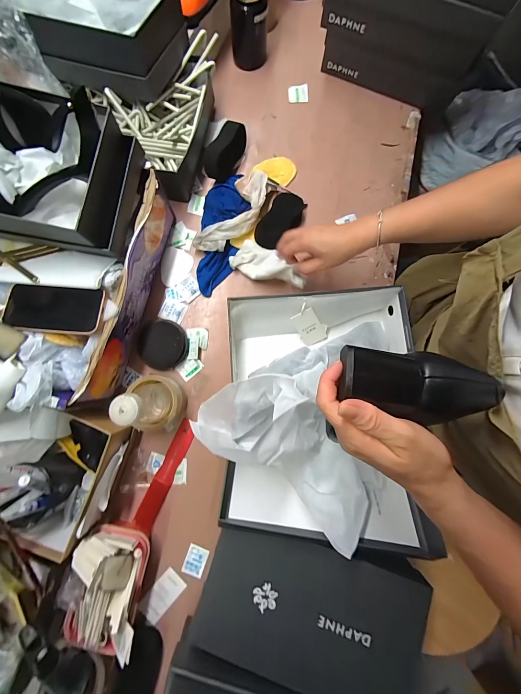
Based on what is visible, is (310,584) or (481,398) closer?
(481,398)

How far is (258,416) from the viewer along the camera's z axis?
49.0cm

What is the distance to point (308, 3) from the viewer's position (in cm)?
64.5

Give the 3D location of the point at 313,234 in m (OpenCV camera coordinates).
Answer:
(0.077, -0.172, 0.428)

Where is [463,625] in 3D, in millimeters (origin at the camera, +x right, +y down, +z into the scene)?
(360, 493, 595)

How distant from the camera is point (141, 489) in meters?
0.541

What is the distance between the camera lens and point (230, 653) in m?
0.442

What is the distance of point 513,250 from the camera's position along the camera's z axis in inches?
9.14

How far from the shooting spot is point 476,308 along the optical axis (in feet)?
0.891

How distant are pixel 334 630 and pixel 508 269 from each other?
494mm

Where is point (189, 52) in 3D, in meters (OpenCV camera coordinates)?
(-0.134, -0.554, 0.489)

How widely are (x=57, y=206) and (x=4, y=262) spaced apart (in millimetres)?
123

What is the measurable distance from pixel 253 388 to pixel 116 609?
37.9cm

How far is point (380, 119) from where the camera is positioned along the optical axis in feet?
2.067

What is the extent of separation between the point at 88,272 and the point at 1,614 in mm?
510

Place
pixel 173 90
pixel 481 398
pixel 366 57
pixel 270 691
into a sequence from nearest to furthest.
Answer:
pixel 481 398 < pixel 270 691 < pixel 173 90 < pixel 366 57

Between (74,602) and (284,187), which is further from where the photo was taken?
(284,187)

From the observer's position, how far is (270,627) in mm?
441

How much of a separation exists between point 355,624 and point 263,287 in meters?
0.532

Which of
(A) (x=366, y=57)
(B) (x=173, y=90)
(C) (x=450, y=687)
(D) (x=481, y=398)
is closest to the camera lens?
(D) (x=481, y=398)

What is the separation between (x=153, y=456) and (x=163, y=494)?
0.068 meters

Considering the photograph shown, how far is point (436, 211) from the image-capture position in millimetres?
371
